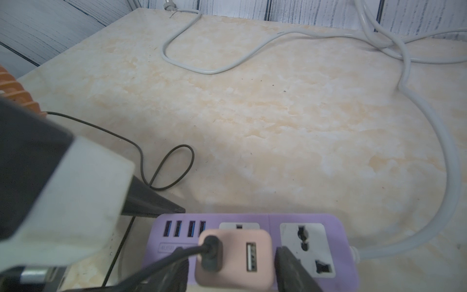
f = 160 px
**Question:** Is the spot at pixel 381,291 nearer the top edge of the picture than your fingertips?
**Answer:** No.

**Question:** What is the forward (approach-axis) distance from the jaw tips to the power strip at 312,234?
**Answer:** The forward distance from the fingertips along the tool axis to the power strip at 312,234 is 1.5cm.

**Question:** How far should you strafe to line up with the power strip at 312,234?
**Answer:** To be in line with the power strip at 312,234, the fingertips should slide 5.5cm to the right.

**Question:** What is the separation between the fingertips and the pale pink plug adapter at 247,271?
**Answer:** The pale pink plug adapter at 247,271 sits 2.0cm from the gripper's fingertips.

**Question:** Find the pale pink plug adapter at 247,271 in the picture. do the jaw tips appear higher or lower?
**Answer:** The jaw tips are higher in the picture.

